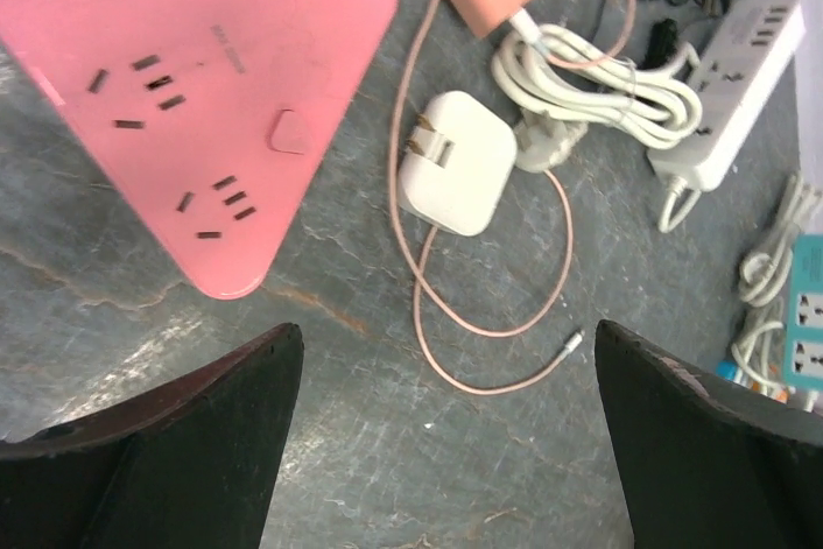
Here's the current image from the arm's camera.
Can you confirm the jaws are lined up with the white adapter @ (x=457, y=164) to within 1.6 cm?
nope
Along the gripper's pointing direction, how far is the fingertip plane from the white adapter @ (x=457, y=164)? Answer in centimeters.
12.2
